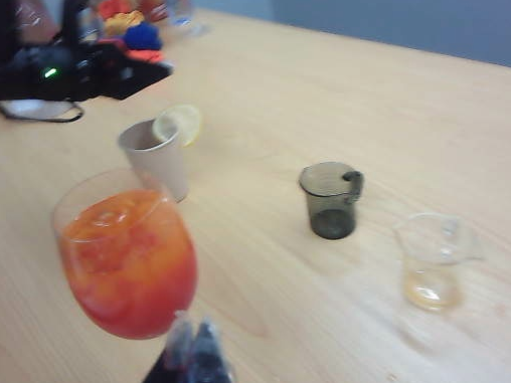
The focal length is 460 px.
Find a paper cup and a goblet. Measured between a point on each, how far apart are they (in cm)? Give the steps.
Paper cup: pixel (156, 160), depth ≈ 52.0 cm
Goblet: pixel (127, 257), depth ≈ 24.1 cm
Difference in the image plane ≈ 5.9 cm
Depth difference = 52.0 - 24.1 = 27.9 cm
Straight-line distance = √(difference in the image plane² + depth difference²) = √(5.9² + 27.9²) = 28.5 cm
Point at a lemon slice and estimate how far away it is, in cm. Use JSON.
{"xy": [177, 123], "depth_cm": 54.6}
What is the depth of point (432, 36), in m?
1.68
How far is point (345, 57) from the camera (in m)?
0.84
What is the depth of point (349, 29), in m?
1.96
